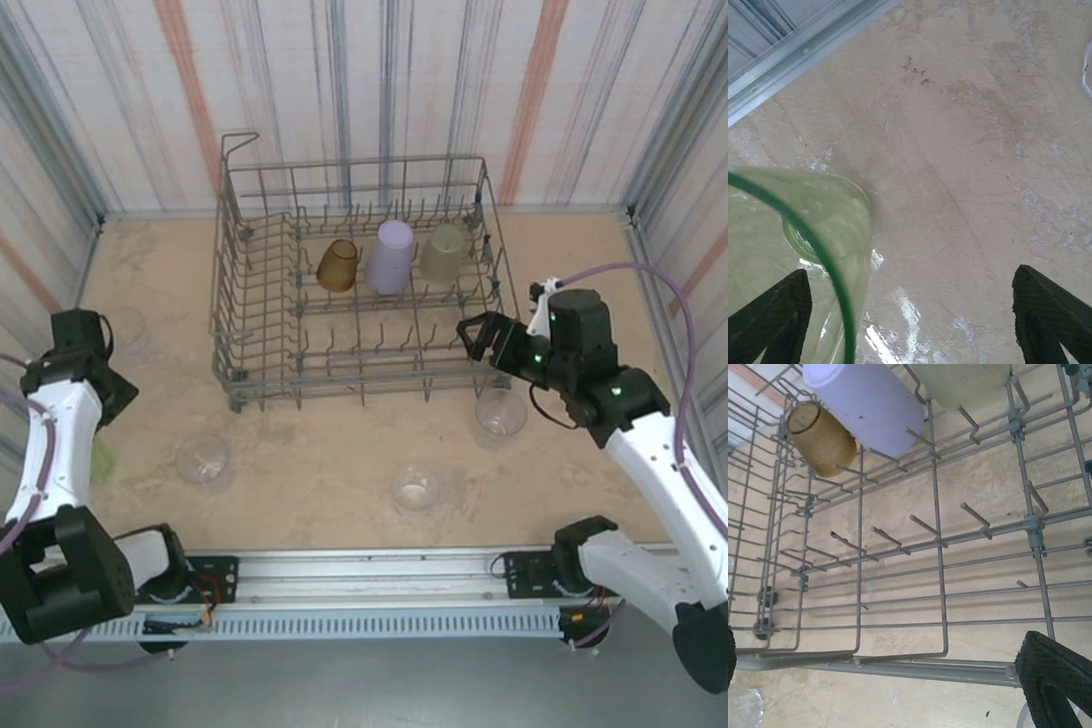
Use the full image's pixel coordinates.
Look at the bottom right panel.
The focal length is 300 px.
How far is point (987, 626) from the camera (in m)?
0.290
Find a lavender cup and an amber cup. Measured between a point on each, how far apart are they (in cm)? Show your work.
Lavender cup: pixel (869, 406), depth ~ 29.5 cm
Amber cup: pixel (821, 438), depth ~ 36.6 cm
Gap in the image plane ~ 6.0 cm
Depth gap = 36.6 - 29.5 = 7.1 cm
Straight-line distance = sqrt(gap in the image plane**2 + depth gap**2) = sqrt(6.0**2 + 7.1**2) = 9.3 cm
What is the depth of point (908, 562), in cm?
36.6
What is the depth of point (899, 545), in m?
0.320
